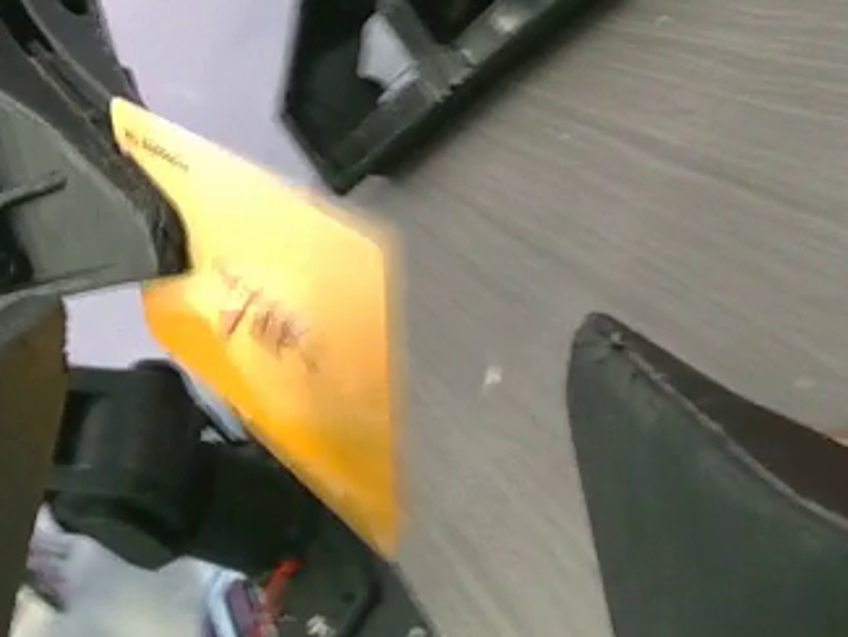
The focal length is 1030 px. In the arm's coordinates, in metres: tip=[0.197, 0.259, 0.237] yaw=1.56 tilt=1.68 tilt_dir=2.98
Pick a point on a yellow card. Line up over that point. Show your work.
Yellow card: at (283, 311)
Going straight down, the gripper lands at: (337, 341)
Error right in the picture ~ -0.009 m
Error up in the picture ~ 0.012 m
Picture right, in the arm's axes = (cos(yaw), sin(yaw)) = (cos(1.56), sin(1.56)) = (0.011, 1.000)
Picture up, in the arm's axes = (-sin(yaw), cos(yaw)) = (-1.000, 0.011)
Move = error right * picture right + error up * picture up = -0.009 * (0.011, 1.000) + 0.012 * (-1.000, 0.011) = (-0.012, -0.009) m
New position = tip + move = (0.197, 0.259) + (-0.012, -0.009) = (0.185, 0.250) m
Length of the move = sqrt((-0.012)**2 + (-0.009)**2) = 0.015 m
Lined up to begin with (within 0.02 m)? 0.015 < 0.02, so yes
